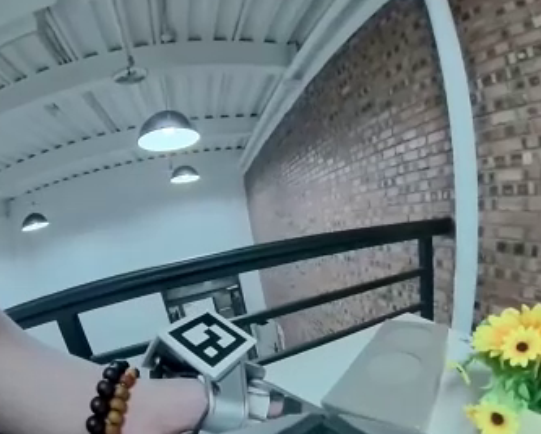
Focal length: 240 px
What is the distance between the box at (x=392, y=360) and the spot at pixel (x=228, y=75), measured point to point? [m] Around 3.61m.
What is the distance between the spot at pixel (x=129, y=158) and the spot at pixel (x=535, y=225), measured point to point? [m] Around 6.05m.
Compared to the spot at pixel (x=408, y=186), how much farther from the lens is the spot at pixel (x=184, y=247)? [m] Around 4.21m.
